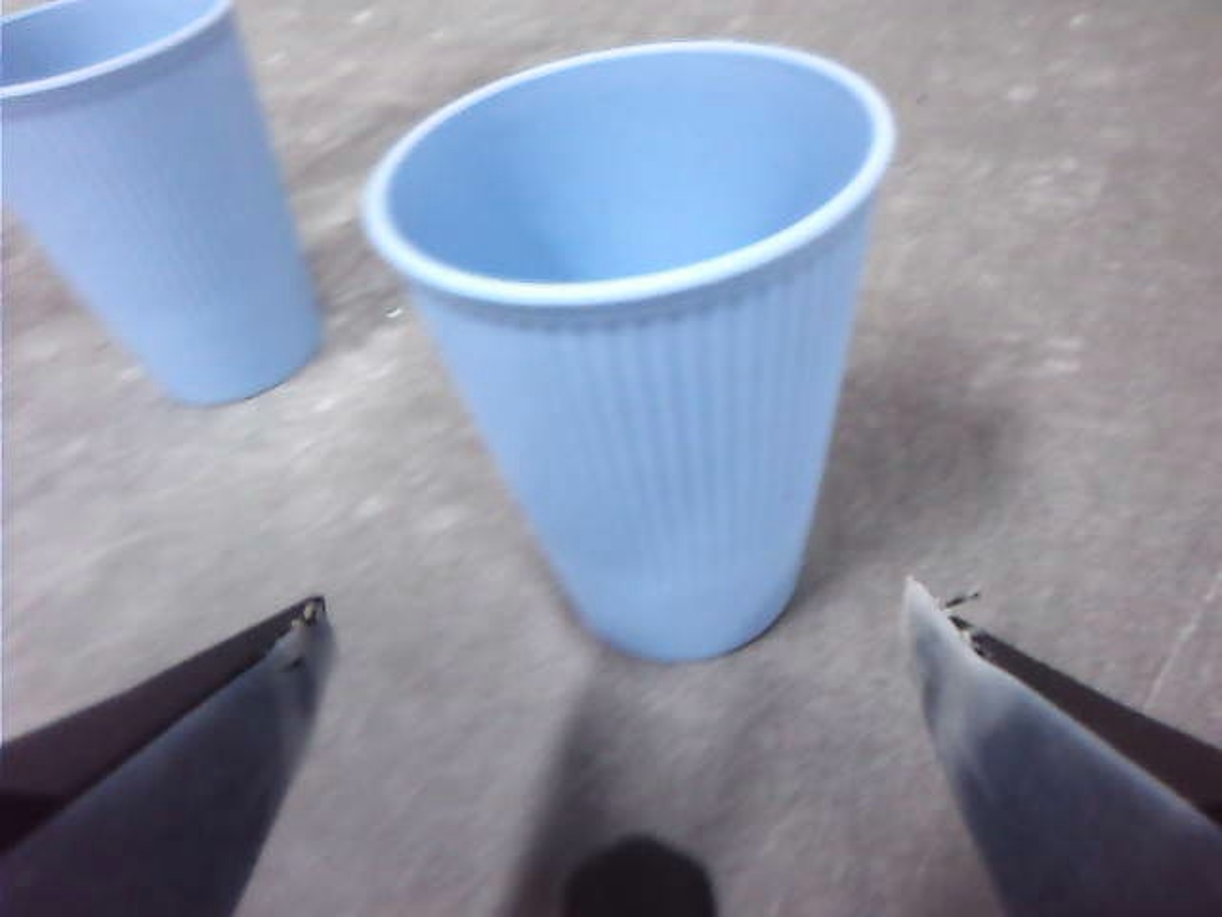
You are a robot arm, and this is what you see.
Width of the cup at (621, 230) please. I need it in cm. Just the number. 7.2
Along the viewing direction, how far away is the cup at (621, 230)? I need it in cm. Just the number. 18.8
Before I go further, how long is the cup at (621, 230)? I need it in cm. Just the number. 10.2
